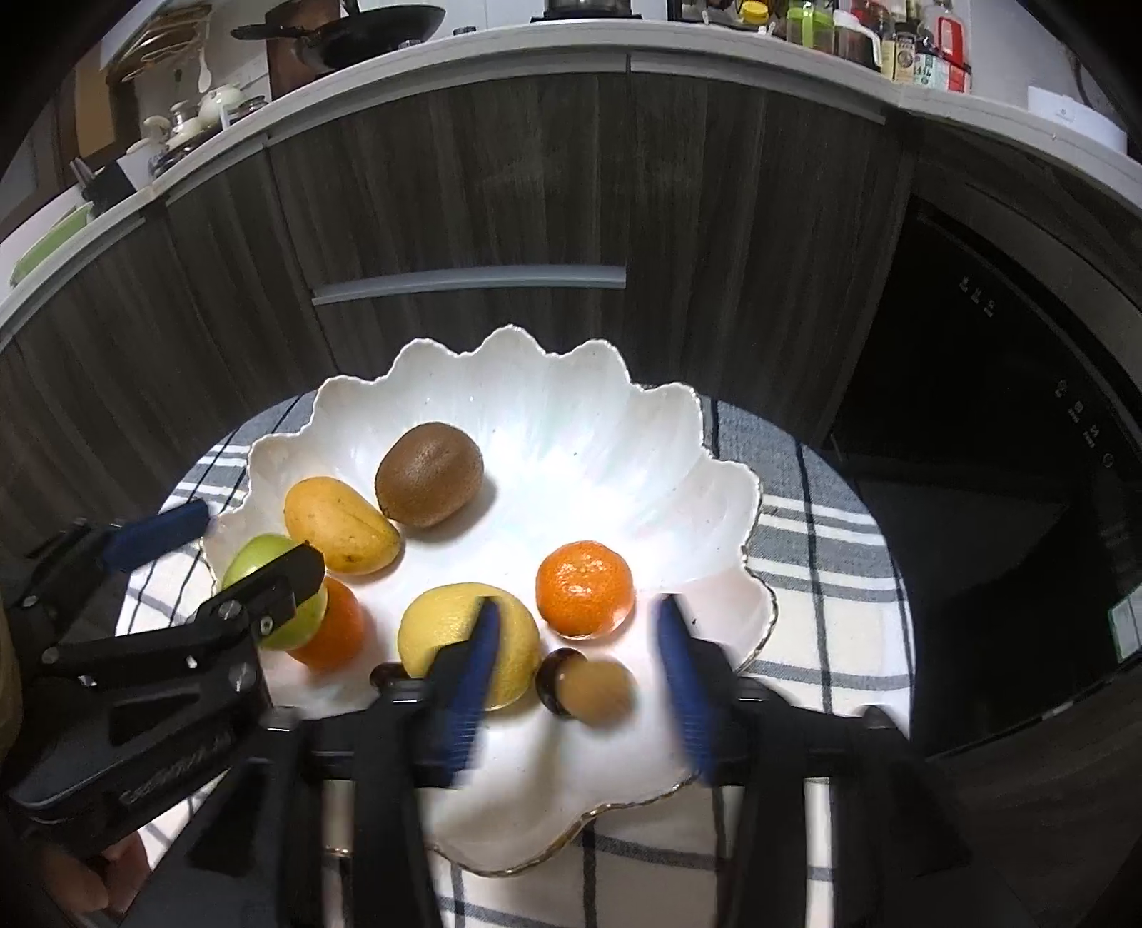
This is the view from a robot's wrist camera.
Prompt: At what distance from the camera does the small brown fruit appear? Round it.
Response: 16 cm

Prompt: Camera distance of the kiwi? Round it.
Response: 22 cm

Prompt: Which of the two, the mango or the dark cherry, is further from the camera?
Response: the mango

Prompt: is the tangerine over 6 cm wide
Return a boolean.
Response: false

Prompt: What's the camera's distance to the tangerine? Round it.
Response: 19 cm

